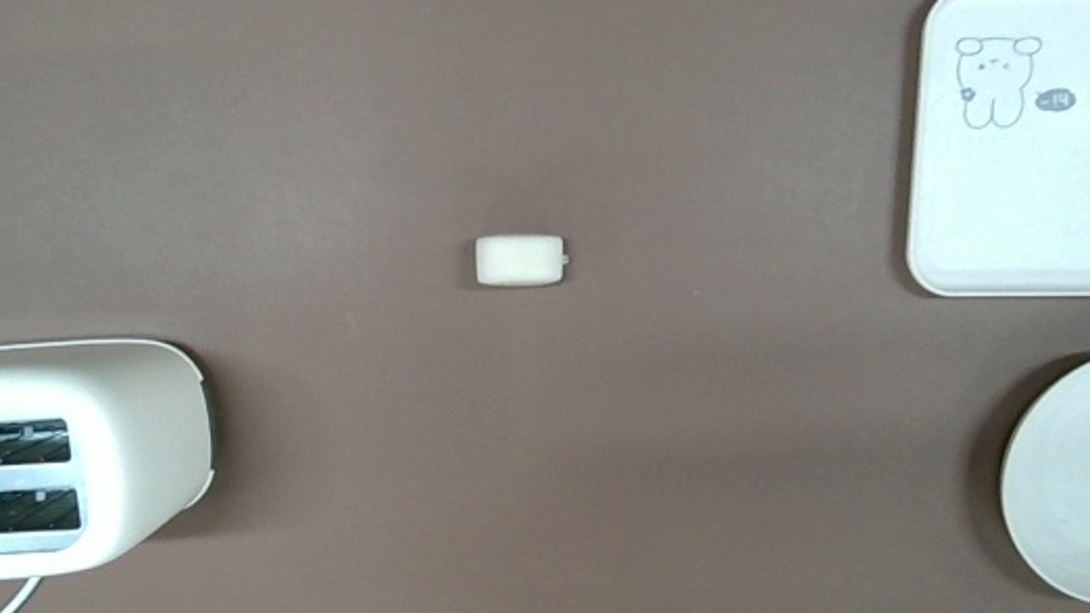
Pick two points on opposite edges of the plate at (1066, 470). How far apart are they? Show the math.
True span ≈ 16.4 cm
Opposite edges: (1063, 378), (1063, 591)
Apparent span = 591 − 378 = 213 px
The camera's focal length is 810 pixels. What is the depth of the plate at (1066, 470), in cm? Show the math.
Depth = focal length × true span / apparent span = 810 × 16.4 / 213 = 62.4 cm
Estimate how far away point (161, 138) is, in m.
0.598
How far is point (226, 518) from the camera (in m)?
0.640
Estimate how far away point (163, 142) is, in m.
0.598
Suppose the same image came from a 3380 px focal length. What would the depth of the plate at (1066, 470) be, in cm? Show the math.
Depth = focal length × true span / apparent span = 3380 × 16.4 / 213 = 260.2 cm
